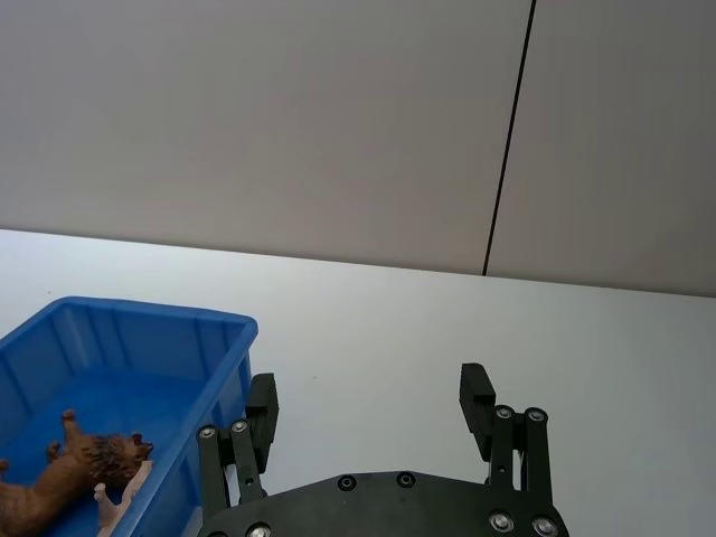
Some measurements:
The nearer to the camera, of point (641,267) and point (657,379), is point (657,379).
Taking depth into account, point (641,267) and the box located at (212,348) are 49.4 centimetres apart.
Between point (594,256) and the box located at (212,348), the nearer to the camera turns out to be the box located at (212,348).
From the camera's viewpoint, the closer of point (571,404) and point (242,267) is point (571,404).
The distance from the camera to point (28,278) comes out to 53.0 centimetres.
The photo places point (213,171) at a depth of 56.5 centimetres.
